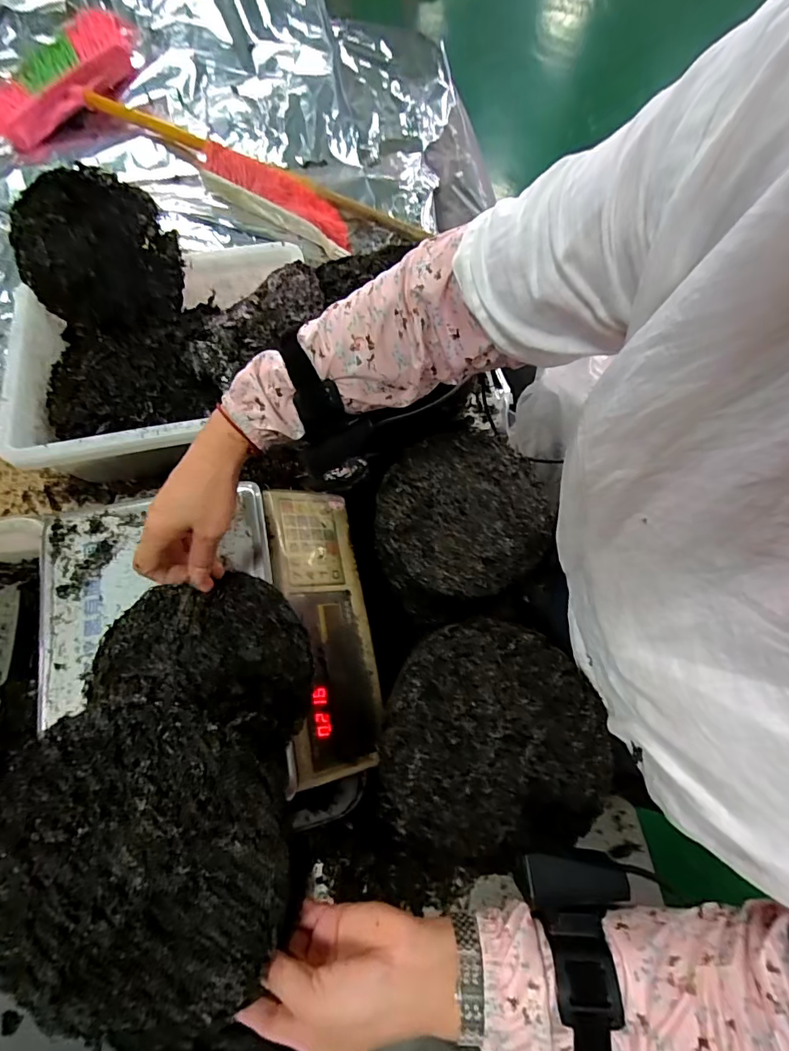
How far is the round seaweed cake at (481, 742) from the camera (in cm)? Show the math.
Endpoints: (485, 618), (485, 867)
Actual size ≈ 22.6 cm
Apparent size = 867 − 618 = 249 px
Focal length ≈ 460 px
Distance = focal length × actual size / apparent size = 460 × 22.6 / 249 = 41.8 cm
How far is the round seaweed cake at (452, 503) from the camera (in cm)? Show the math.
Endpoints: (374, 517), (552, 516)
Actual size ≈ 21.7 cm
Apparent size = √((552 − 374)² + (517 − 516)²) = 178 px
Distance = focal length × actual size / apparent size = 460 × 21.7 / 178 = 56.1 cm
